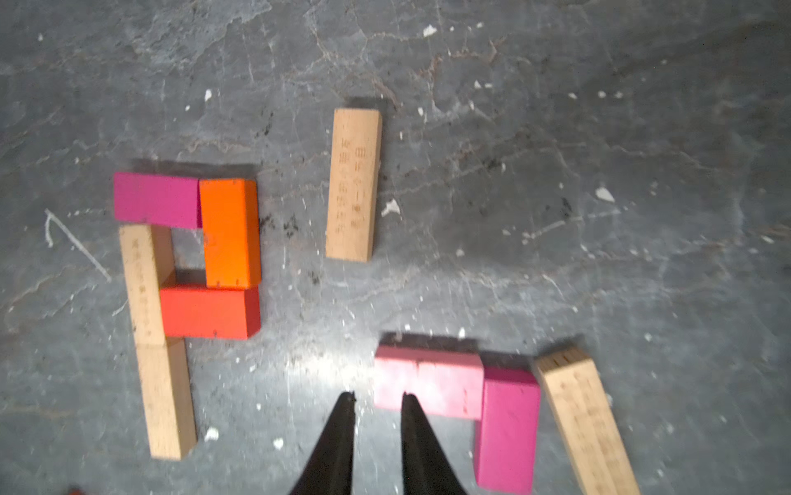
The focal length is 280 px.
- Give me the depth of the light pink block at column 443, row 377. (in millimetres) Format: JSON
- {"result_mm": 152}
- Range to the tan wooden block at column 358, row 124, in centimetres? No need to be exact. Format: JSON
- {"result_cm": 15}
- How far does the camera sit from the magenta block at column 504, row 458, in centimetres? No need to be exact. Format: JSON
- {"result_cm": 15}
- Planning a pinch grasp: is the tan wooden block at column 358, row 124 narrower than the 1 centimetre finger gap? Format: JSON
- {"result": false}
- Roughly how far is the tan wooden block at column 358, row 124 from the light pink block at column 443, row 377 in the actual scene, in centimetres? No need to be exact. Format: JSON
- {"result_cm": 13}
